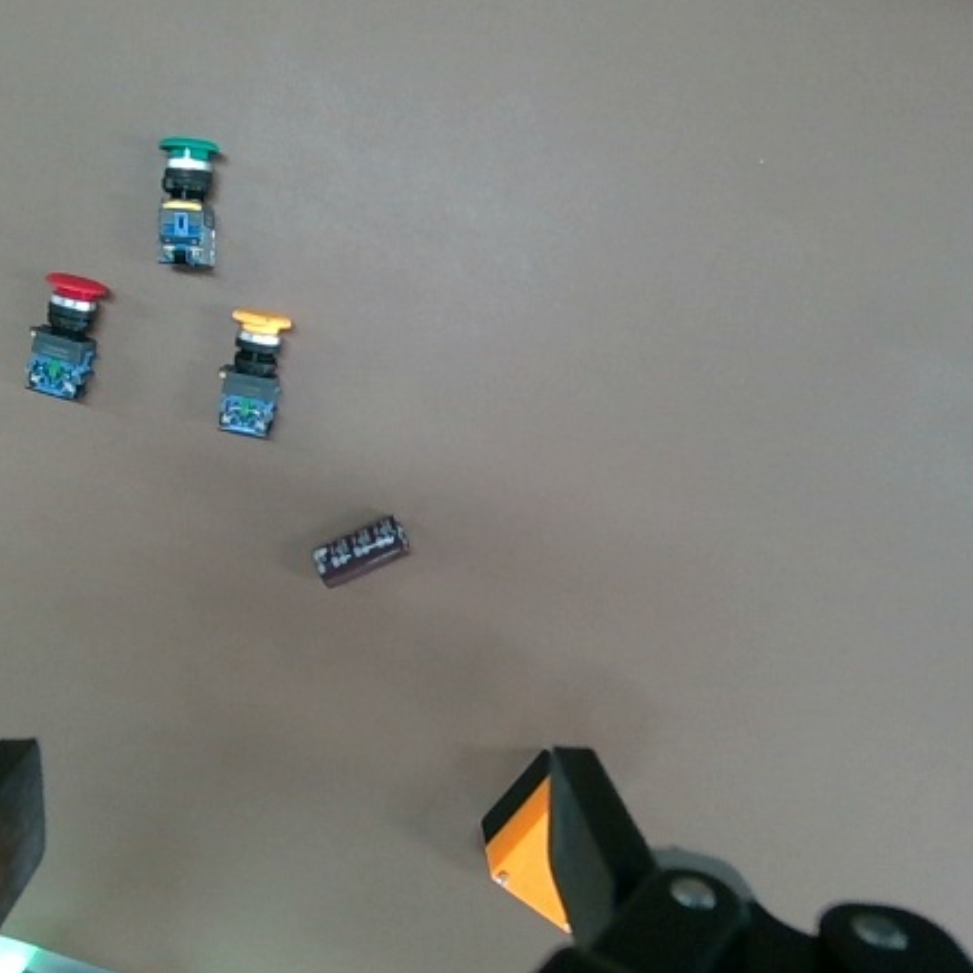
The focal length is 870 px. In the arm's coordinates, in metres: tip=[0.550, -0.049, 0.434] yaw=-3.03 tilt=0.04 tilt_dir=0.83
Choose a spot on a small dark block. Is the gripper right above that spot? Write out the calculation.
Small dark block: pixel (359, 551)
Where the gripper would land: (356, 451)
Error right in the image ≈ 0.001 m
Error up in the image ≈ -0.064 m
Image right, in the arm's axes = (cos(yaw), sin(yaw)) = (cos(-3.03), sin(-3.03)) = (-0.994, -0.111)
Image up, in the arm's axes = (-sin(yaw), cos(yaw)) = (0.111, -0.994)
Move = error right * image right + error up * image up = 0.001 * (-0.994, -0.111) + (-0.064) * (0.111, -0.994) = (-0.008, 0.064) m
Goal = tip + move = (0.550, -0.049) + (-0.008, 0.064) = (0.542, 0.015) m
Distance to move = sqrt((-0.008)^2 + 0.064^2) = 0.064 m
Lined up (within 0.02 m)? 0.064 >= 0.02, so no
